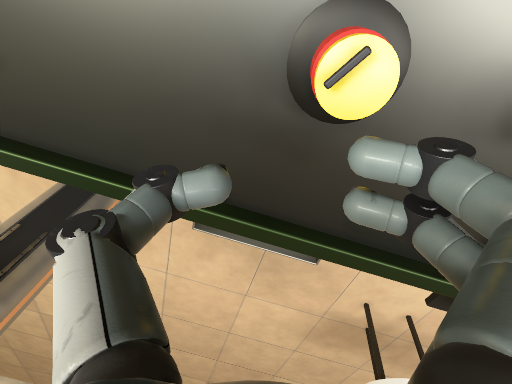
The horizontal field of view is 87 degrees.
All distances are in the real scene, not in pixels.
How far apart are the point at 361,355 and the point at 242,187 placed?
8.206 feet

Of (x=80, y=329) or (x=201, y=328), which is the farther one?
(x=201, y=328)

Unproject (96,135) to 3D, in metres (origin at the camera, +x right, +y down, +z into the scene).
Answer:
(-0.206, -0.073, 0.345)

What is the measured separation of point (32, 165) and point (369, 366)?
282.7 centimetres

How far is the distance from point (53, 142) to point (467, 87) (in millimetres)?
488

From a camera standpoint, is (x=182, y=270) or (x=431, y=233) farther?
(x=182, y=270)

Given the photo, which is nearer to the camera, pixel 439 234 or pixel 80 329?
pixel 80 329

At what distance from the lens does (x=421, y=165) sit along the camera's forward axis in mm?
86

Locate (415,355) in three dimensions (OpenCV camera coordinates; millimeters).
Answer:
(1271, 1303, 2130)

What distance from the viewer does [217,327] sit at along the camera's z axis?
2299 millimetres

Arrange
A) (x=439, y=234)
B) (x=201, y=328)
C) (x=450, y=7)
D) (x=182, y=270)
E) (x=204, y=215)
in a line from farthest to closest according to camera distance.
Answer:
(x=201, y=328) → (x=182, y=270) → (x=204, y=215) → (x=450, y=7) → (x=439, y=234)

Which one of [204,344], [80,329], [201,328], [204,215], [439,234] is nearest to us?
[80,329]

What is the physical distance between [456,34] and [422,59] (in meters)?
0.029

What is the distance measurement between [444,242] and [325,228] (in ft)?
0.986

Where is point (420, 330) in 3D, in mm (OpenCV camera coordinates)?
(1188, 1000, 1931)

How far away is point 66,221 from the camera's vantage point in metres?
0.086

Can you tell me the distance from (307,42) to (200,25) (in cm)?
10.8

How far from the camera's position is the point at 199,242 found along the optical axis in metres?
1.711

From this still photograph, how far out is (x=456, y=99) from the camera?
264 millimetres

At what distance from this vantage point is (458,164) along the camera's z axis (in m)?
0.077

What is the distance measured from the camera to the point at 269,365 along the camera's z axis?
101.65 inches

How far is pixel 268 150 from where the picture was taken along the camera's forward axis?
0.324 meters

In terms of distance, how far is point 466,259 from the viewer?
0.080m
